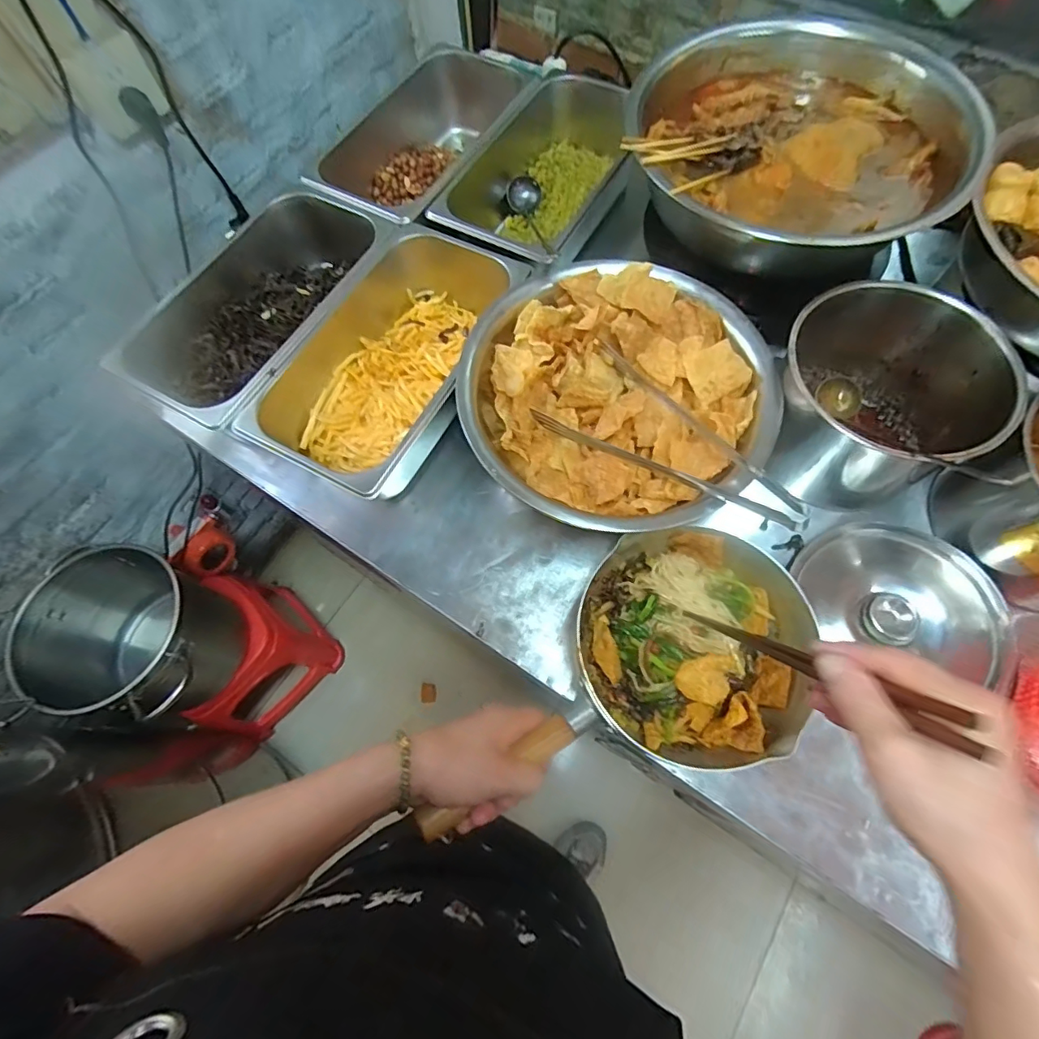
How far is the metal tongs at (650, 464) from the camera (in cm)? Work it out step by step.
Opposite edges: (603, 352), (806, 520)
True span ≈ 26.2 cm
Span in the image = √((806 - 603)² + (520 - 352)²) = 264 px
Focal length ≈ 510 px
Depth = focal length · true span / span in the image = 510 · 26.2 / 264 = 50.6 cm
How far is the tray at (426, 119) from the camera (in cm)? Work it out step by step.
Opposite edges: (302, 180), (536, 75)
True span ≈ 35.5 cm
Span in the image = √((536 - 302)² + (180 - 75)²) = 256 px
Depth = focal length · true span / span in the image = 510 · 35.5 / 256 = 70.7 cm
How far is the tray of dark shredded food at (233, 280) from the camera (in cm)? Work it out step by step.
Opposite edges: (327, 200), (157, 400)
True span ≈ 31.5 cm
Span in the image = √((327 - 157)² + (400 - 200)²) = 262 px
Depth = focal length · true span / span in the image = 510 · 31.5 / 262 = 61.3 cm
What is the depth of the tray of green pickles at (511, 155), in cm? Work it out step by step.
Opposite edges: (623, 87), (492, 247)
True span ≈ 27.7 cm
Span in the image = √((623 - 492)² + (247 - 87)²) = 207 px
Depth = focal length · true span / span in the image = 510 · 27.7 / 207 = 68.2 cm
